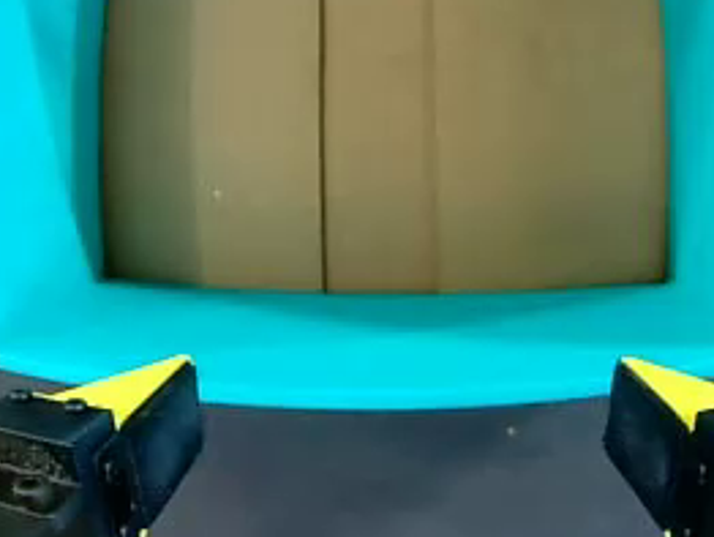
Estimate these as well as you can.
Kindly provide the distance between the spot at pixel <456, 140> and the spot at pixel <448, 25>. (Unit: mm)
approx. 67 mm
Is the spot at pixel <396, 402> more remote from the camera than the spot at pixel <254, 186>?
no
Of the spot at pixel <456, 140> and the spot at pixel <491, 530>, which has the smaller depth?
the spot at pixel <456, 140>
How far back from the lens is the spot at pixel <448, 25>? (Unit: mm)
approx. 308 mm
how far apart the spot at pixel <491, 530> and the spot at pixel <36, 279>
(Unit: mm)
approx. 334 mm
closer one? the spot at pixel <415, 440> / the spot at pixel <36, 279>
the spot at pixel <36, 279>
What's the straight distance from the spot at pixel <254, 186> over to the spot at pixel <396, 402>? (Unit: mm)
approx. 173 mm
